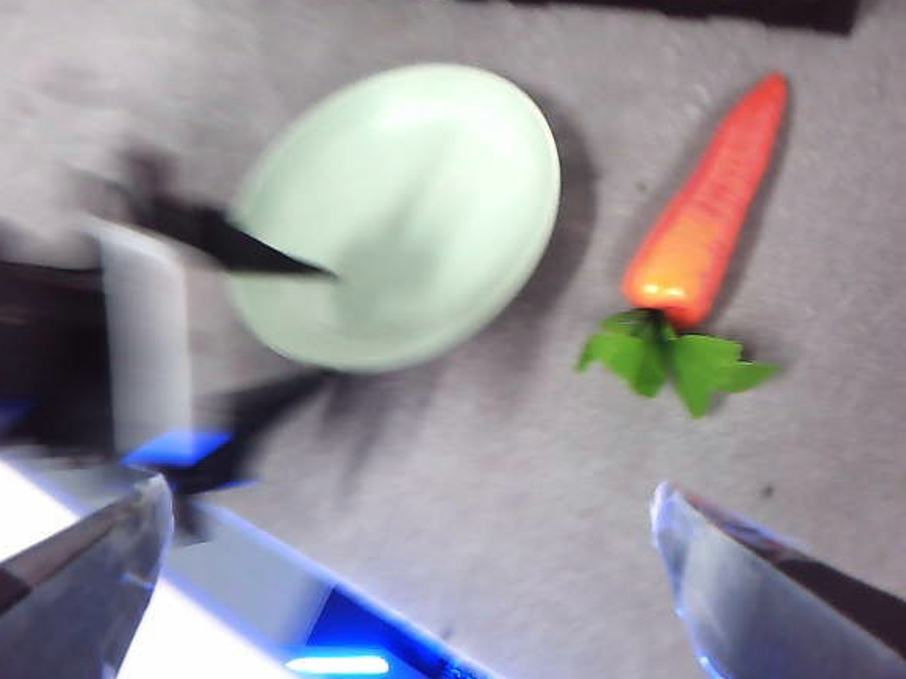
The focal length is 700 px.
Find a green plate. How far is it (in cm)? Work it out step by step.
Position in the image: (413, 185)
Endpoints: (269, 345), (522, 91)
Size in the image = √((522 − 269)² + (345 − 91)²) = 359 px
Real size ≈ 20.3 cm
Depth = focal length × real size / size in the image = 700 × 20.3 / 359 = 39.6 cm
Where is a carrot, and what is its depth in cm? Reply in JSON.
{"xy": [678, 268], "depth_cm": 31.6}
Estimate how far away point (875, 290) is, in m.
0.31
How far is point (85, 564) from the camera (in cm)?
10.0
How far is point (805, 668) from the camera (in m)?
0.09
